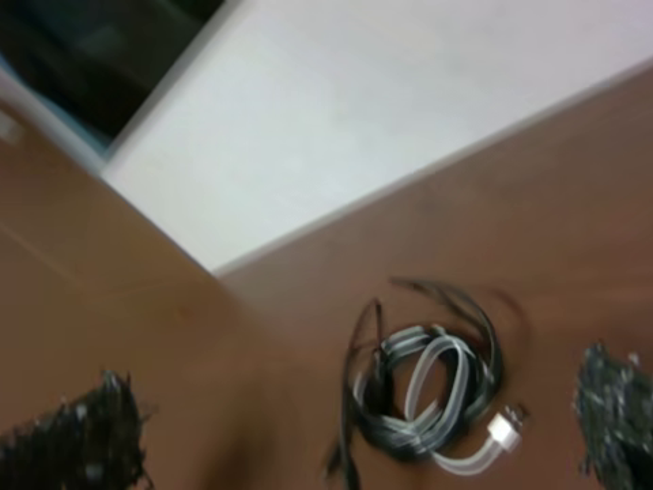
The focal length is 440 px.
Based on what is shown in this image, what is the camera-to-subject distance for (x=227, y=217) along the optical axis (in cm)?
96.3

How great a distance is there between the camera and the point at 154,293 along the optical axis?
1055 mm

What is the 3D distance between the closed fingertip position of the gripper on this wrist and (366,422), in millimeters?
298

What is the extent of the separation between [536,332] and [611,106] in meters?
0.29

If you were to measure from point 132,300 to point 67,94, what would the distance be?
452 millimetres

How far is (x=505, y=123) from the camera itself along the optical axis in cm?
57.5

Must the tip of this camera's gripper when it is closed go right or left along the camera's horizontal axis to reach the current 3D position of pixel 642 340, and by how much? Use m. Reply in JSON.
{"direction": "right", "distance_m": 0.194}

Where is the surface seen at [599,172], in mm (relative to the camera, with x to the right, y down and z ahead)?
(257, -69, 403)

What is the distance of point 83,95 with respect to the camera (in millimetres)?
889

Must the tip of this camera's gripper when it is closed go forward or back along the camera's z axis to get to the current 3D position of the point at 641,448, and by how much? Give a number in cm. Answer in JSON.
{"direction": "back", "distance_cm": 2.0}

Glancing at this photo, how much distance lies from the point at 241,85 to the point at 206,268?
1.861 ft

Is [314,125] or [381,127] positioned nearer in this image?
[381,127]

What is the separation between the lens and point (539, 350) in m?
0.31

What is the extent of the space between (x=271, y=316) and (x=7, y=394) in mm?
544

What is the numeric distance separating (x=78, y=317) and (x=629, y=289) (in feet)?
3.22

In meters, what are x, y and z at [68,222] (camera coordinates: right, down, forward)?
(-0.563, -0.049, 0.983)

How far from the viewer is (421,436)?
1.088 feet

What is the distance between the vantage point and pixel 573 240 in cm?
36.6

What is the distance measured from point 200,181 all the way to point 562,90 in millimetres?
681

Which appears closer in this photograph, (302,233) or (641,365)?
(641,365)

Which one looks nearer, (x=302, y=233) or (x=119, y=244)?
(x=302, y=233)

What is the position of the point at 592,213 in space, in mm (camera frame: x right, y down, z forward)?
(232, -28, 373)

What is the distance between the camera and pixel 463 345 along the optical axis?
348 millimetres

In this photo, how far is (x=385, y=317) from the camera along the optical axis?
479 mm

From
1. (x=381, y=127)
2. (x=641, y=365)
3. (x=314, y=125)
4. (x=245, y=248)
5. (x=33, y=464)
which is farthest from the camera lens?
(x=245, y=248)

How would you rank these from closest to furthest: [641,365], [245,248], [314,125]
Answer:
[641,365] → [314,125] → [245,248]

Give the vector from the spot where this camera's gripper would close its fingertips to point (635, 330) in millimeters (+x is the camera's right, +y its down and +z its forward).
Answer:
(195, 20, 179)
